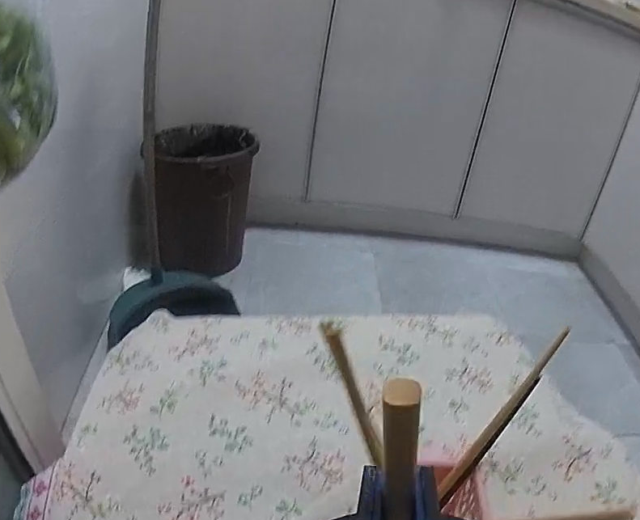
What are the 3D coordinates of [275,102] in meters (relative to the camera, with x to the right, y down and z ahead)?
(-0.115, -0.383, 1.165)

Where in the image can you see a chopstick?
[397, 462]

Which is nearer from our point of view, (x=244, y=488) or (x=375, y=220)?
(x=244, y=488)

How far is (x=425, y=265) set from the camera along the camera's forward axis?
1.27 metres

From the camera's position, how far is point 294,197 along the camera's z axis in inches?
51.31

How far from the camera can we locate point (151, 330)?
580 millimetres

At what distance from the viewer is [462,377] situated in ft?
1.75

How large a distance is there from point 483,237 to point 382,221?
29.7 centimetres

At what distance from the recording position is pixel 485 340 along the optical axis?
1.938ft

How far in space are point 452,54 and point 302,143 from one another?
42.2cm

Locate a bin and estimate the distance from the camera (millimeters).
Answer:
(202,195), 1004 millimeters

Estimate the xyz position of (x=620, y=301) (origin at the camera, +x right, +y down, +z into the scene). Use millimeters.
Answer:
(779, 81, 1133)

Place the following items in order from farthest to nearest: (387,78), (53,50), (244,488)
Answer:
(387,78) → (53,50) → (244,488)

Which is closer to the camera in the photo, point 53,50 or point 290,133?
point 53,50

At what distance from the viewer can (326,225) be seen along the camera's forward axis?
4.424ft

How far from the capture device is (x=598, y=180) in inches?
49.08

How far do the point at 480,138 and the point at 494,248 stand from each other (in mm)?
349

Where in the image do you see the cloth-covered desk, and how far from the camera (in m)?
(176, 445), 0.430 m

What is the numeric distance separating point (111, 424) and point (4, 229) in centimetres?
31.6

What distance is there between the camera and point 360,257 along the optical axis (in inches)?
50.12
